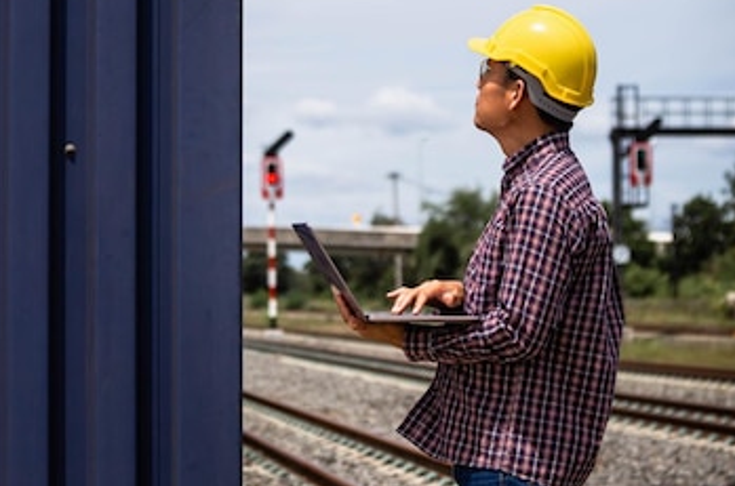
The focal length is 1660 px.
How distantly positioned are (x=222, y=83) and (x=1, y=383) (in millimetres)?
871

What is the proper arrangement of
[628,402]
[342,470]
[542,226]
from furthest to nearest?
[628,402], [342,470], [542,226]

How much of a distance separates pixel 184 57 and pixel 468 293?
0.87 meters

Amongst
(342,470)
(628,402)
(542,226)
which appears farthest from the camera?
(628,402)

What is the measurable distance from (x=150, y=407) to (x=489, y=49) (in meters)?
1.17

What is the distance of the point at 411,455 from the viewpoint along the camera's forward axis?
14.3 meters

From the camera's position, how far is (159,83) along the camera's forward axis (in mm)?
3929

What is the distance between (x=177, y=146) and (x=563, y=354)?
1.02m

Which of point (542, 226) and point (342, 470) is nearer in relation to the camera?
point (542, 226)

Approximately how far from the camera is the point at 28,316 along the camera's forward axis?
12.6 ft

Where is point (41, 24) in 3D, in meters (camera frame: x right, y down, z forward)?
(-0.76, -0.51, 3.87)

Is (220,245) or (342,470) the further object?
(342,470)

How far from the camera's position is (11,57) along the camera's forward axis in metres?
3.87

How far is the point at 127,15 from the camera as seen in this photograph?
3.89m

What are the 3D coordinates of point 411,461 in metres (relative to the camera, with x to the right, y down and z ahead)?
(0.37, 1.84, 14.08)

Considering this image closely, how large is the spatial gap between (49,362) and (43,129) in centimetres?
54

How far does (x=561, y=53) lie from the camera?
12.7 feet

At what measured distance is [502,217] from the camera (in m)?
3.77

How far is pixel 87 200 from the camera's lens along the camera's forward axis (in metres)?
3.90

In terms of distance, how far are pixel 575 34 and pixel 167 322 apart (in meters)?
1.18

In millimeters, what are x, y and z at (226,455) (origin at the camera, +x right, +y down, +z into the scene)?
(-330, 496, 3905)

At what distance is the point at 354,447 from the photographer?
15640 mm
